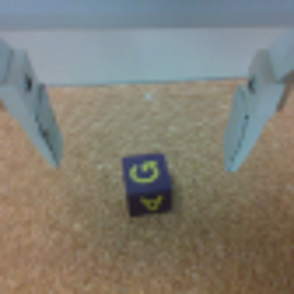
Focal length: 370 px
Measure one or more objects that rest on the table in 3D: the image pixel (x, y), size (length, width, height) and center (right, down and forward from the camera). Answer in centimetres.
- purple letter cube: [148, 180], [3.4, 3.4, 3.6], [0.0, 3.1, 29.0] cm

